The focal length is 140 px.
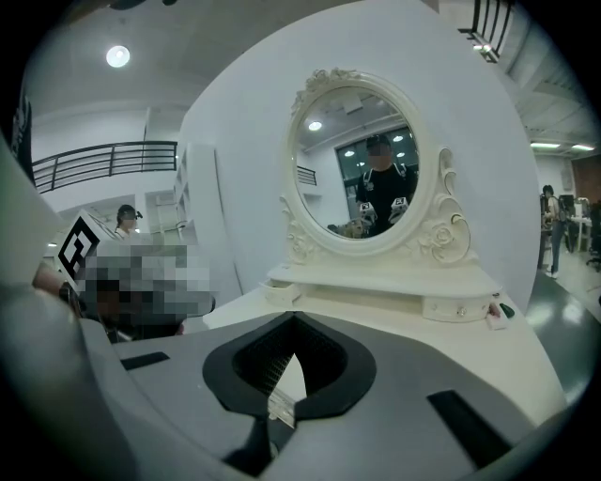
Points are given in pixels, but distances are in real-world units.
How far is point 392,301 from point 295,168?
62.1 centimetres

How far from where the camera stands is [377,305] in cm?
38.2

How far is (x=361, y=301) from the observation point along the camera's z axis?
43.0cm

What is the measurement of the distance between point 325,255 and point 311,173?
0.337 m

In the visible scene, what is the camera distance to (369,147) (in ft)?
1.289

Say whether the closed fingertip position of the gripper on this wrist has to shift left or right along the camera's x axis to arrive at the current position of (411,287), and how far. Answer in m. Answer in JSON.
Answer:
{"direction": "right", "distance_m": 0.276}

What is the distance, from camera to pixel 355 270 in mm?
471

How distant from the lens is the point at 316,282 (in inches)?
17.71

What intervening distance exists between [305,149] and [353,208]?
31.7cm

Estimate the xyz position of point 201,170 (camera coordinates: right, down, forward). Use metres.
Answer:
(-0.808, -0.591, 0.961)

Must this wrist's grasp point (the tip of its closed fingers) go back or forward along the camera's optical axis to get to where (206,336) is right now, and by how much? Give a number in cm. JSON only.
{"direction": "back", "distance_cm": 5.0}

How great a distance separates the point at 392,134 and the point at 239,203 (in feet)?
3.011

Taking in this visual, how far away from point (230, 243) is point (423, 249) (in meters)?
1.222

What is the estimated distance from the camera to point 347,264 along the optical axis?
49.3 cm

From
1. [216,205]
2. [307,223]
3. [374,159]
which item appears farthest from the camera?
[216,205]

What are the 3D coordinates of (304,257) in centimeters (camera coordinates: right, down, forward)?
(2.1, 6.8, 61.4)

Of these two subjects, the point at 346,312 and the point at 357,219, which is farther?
the point at 357,219

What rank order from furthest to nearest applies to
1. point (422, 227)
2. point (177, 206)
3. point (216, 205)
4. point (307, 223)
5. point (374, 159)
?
point (177, 206)
point (216, 205)
point (307, 223)
point (374, 159)
point (422, 227)

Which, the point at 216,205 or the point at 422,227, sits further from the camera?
the point at 216,205

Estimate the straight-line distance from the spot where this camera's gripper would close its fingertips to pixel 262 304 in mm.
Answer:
484

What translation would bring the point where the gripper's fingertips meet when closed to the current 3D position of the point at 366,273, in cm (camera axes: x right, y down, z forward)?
(22.2, 4.8, 32.1)

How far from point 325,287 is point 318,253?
0.148 metres

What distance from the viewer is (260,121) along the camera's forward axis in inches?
26.13

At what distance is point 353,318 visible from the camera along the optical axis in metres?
0.363

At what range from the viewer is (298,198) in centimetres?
58.0

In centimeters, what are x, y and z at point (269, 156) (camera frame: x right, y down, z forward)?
(-16.2, -45.4, 67.6)

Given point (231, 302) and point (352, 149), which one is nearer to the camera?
point (352, 149)
